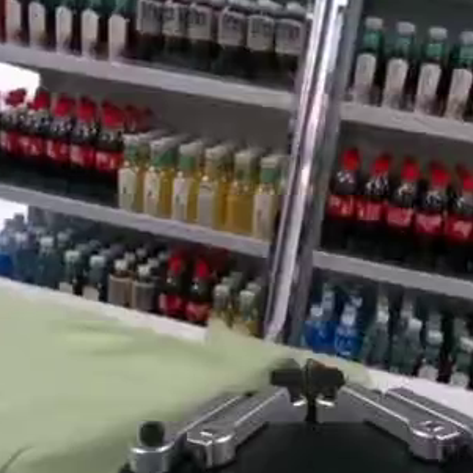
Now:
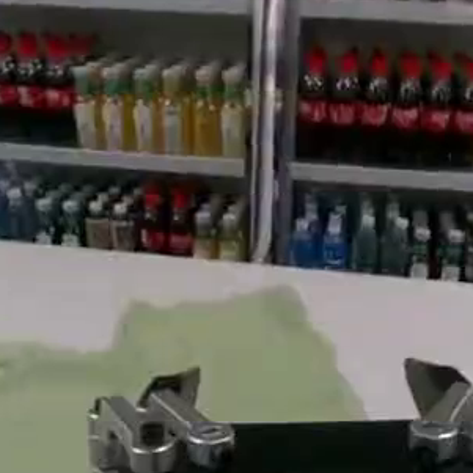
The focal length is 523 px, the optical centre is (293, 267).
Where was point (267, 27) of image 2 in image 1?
[308, 123]
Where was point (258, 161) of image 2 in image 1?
[283, 244]
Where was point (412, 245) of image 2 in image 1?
[423, 347]
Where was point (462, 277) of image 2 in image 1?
[471, 385]
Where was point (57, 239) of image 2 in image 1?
[78, 290]
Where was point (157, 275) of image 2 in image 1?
[171, 339]
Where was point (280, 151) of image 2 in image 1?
[305, 238]
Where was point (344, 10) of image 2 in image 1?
[382, 118]
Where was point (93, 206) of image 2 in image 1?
[118, 264]
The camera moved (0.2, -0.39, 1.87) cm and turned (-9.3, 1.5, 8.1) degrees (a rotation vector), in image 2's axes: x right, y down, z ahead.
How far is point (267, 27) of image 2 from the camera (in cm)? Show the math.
Same point in image 1: (308, 123)
Lens distortion: small
Corrected for the turn = (308, 123) rotated by (9.3, -1.5, -8.1) degrees = (267, 27)
Shift in x = 267 - 267 = 0 px, too small to triangulate
Depth ≈ 102.8 cm
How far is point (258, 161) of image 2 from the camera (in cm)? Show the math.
Same point in image 1: (283, 244)
Lens distortion: small
Corrected for the turn = (283, 244) rotated by (9.3, -1.5, -8.1) degrees = (260, 160)
Shift in x = 260 - 258 = 2 px, too small to triangulate
Depth ≈ 113.8 cm
